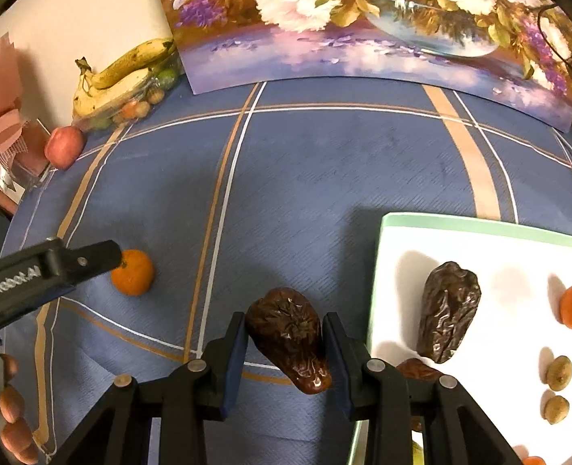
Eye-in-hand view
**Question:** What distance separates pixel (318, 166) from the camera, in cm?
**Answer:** 18.4

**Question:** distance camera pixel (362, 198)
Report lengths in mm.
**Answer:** 166

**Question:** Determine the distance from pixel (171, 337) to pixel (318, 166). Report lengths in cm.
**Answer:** 16.5

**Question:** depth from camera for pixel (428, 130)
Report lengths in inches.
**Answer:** 7.3

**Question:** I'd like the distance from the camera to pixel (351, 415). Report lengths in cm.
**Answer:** 6.1

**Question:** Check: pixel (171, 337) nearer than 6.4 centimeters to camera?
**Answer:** no

